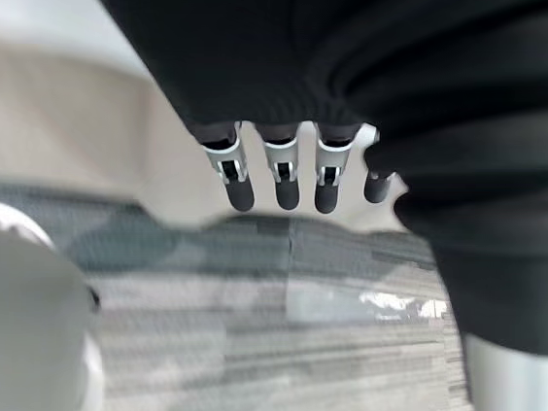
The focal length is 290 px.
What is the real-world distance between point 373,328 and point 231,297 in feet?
1.22

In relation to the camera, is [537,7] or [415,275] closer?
[537,7]

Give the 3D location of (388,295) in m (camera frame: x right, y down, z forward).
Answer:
(0.297, 0.235, 0.731)

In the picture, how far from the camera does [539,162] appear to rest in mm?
47

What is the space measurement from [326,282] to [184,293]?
31.6cm

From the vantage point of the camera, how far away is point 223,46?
0.231 ft

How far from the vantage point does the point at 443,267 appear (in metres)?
0.07

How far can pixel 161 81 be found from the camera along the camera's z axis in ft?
0.28

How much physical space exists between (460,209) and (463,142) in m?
0.02

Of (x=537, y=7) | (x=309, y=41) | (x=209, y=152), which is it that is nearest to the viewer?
(x=537, y=7)

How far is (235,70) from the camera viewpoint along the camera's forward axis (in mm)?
77

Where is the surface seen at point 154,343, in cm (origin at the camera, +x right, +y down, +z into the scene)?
(-22.4, 26.2, 56.0)

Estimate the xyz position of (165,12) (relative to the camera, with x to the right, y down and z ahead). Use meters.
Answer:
(-0.022, -0.040, 0.065)

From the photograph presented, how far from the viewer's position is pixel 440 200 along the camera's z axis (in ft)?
0.21

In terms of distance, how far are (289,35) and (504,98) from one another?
4.3 centimetres

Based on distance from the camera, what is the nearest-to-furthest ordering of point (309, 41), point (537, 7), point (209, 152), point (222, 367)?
point (537, 7) → point (309, 41) → point (209, 152) → point (222, 367)

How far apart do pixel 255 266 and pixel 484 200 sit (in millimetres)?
595

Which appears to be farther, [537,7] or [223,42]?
[223,42]

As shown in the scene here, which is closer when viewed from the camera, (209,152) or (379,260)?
(209,152)

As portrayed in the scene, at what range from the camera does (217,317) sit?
0.60 meters

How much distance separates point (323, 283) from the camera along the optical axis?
67.4 cm

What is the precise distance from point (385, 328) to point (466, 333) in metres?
0.74

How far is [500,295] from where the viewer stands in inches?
2.38
